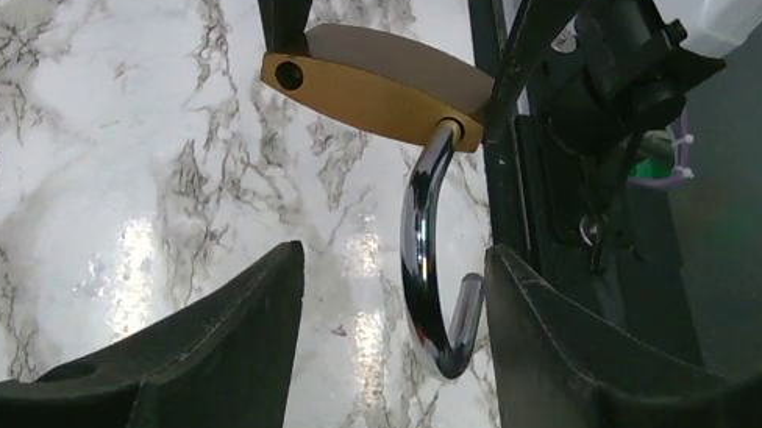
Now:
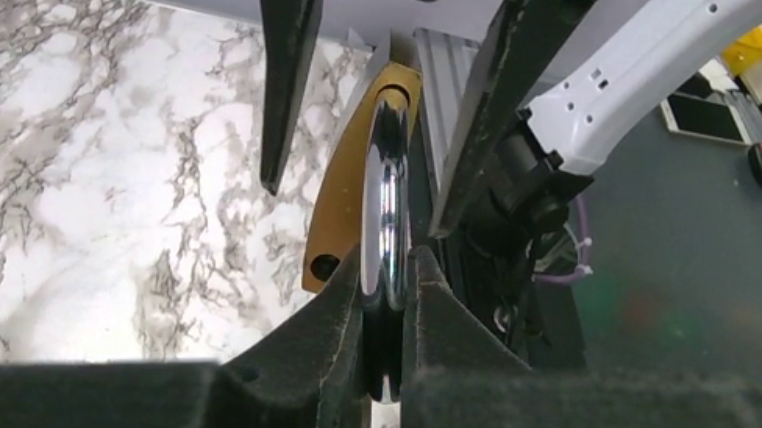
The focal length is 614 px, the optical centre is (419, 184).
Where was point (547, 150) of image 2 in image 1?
[667, 20]
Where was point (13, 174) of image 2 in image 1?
[0, 42]
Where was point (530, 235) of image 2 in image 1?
[628, 129]
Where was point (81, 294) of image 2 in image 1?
[91, 193]
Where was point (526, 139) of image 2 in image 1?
[640, 5]
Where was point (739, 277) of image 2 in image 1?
out of view
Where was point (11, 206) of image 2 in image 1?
[0, 84]
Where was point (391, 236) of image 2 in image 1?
moved
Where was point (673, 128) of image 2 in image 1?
out of view
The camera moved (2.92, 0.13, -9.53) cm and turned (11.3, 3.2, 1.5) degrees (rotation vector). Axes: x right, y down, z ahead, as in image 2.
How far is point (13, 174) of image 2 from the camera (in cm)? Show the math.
In image 1: (0, 42)
Lens distortion: small
Without the rotation = (0, 42) rotated by (-11.3, -3.2, -1.5) degrees = (-43, 174)
Parallax in x = -43 − 13 = -56 px
Pixels from centre = -43 − 419 = -462 px
Depth = (focal length × move right − pixels from centre × move ahead) / parallax = (614 × 2.92 − (-462) × (-9.53)) / (-56) = (1792.88 − 4402.86) / (-56) = -2609.98 / (-56) = 46.6 cm
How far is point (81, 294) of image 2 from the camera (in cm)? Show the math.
In image 1: (91, 193)
Lens distortion: small
Without the rotation = (91, 193) rotated by (-11.3, -3.2, -1.5) degrees = (39, 328)
Parallax in x = 39 − 81 = -42 px
Pixels from centre = 39 − 419 = -380 px
Depth = (focal length × move right − pixels from centre × move ahead) / parallax = (614 × 2.92 − (-380) × (-9.53)) / (-42) = (1792.88 − 3621.4) / (-42) = -1828.52 / (-42) = 43.5 cm
